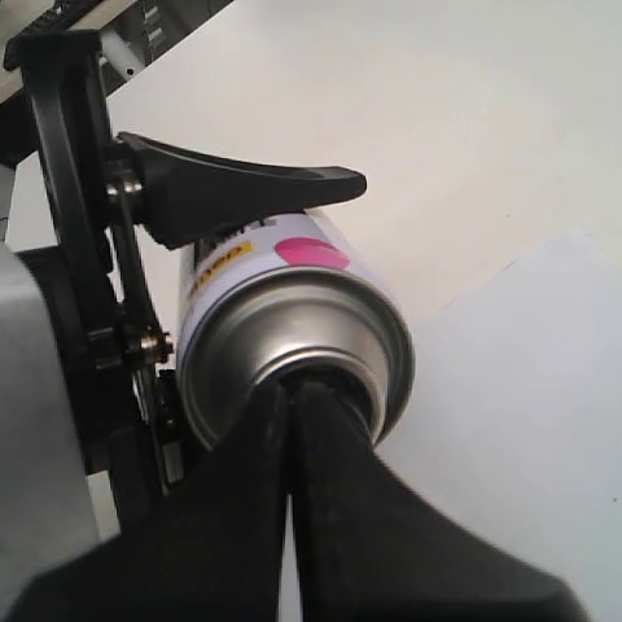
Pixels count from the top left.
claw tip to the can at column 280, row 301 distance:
41 mm
